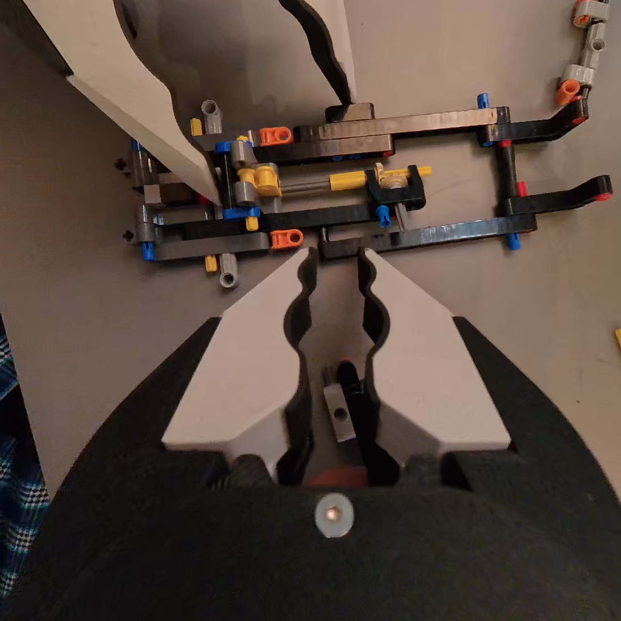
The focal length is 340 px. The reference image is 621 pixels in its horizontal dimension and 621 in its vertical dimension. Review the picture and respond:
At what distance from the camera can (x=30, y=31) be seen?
8.9 cm

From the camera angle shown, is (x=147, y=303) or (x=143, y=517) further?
(x=147, y=303)

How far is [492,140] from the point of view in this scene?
0.144m

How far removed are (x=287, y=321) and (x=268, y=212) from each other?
0.081 metres

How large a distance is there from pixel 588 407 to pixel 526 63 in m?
0.170

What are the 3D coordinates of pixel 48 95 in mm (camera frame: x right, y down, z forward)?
(-130, -110, 172)

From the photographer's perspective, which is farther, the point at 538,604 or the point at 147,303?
the point at 147,303

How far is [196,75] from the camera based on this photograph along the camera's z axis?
0.165 m

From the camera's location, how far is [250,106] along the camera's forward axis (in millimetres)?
163

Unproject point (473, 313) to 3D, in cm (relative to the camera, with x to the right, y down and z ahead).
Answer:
(7.8, 0.0, 15.3)

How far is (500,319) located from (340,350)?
0.254ft

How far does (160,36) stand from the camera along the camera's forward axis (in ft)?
0.546

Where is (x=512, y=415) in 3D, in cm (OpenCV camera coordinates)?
(4.2, 2.1, 6.7)

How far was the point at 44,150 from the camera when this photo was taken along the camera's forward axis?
172mm

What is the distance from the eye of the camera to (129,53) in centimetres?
9.9

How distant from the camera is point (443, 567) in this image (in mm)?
46

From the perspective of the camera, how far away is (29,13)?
3.41 inches

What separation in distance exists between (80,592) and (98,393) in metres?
0.140

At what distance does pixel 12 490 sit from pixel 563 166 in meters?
0.311

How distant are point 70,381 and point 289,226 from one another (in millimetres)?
125
